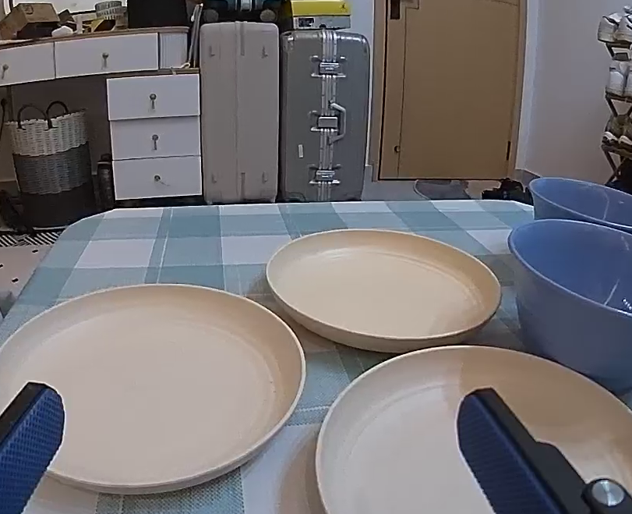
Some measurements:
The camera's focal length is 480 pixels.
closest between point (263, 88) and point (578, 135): point (263, 88)
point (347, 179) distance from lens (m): 2.33
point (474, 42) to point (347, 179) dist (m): 1.42
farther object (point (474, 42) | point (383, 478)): point (474, 42)
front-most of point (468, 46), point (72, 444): point (72, 444)
